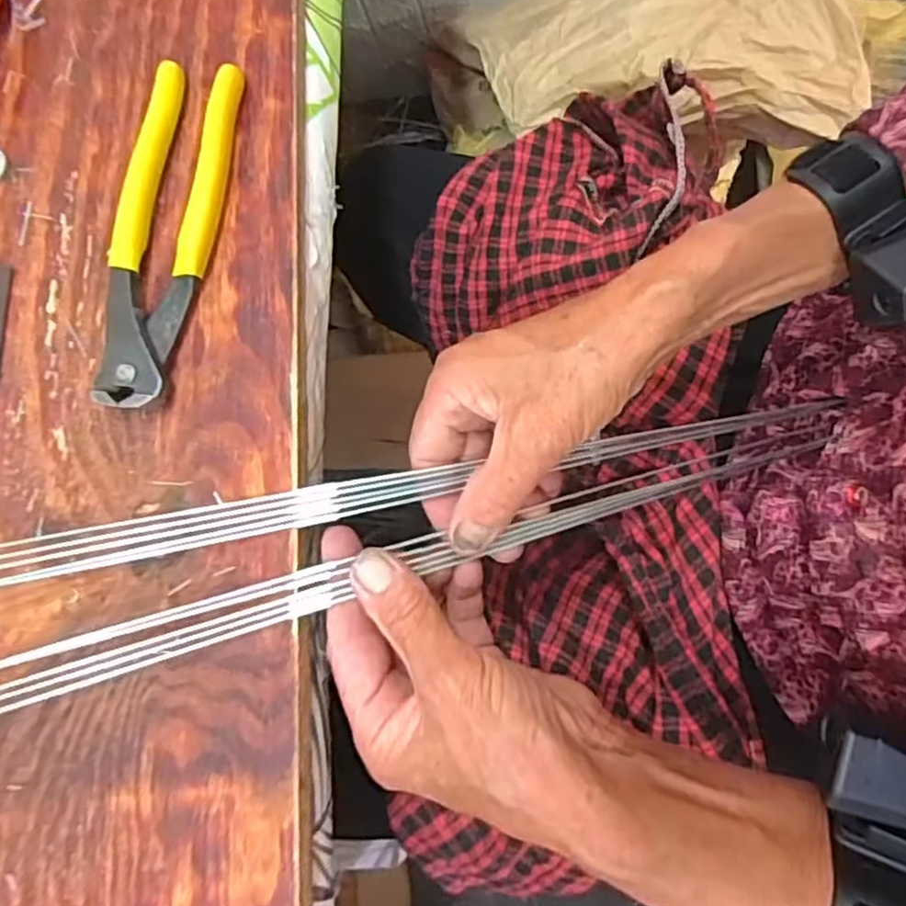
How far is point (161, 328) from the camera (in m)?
0.307
